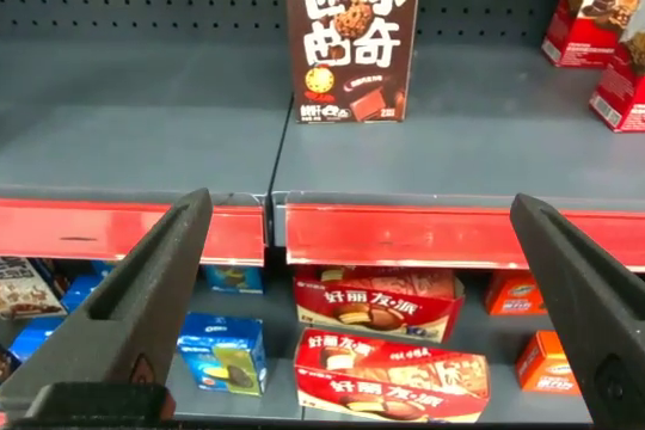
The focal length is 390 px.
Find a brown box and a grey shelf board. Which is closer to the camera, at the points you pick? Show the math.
Brown box: at (352, 35), depth ≈ 30.1 cm
Grey shelf board: at (140, 121), depth ≈ 34.1 cm
Compare the depths: 30.1 < 34.1
Answer: brown box
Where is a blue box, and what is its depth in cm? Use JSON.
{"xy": [220, 345], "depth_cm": 49.6}
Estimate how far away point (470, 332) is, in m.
0.629
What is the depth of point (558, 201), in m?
0.266
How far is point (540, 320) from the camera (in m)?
0.643
